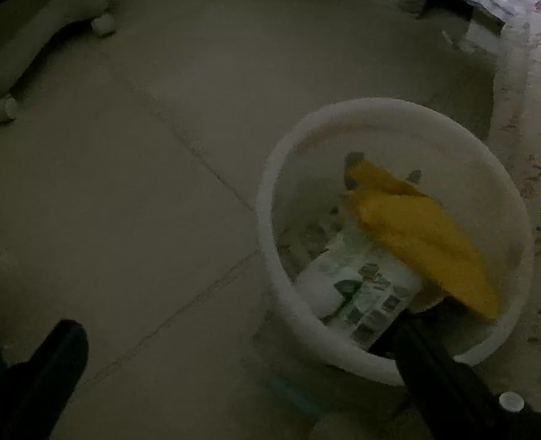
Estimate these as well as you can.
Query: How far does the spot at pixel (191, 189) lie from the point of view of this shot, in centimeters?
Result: The camera is 56.3 cm from the spot at pixel (191, 189).
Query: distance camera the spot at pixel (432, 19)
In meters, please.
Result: Roughly 0.807 m from the viewpoint.
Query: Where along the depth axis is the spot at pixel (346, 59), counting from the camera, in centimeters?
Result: 70.9 cm.
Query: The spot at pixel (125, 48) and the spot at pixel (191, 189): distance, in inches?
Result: Around 16.7 in.
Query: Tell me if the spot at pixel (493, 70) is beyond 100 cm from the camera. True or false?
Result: false
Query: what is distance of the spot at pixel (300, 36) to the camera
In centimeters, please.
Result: Roughly 74.2 cm.
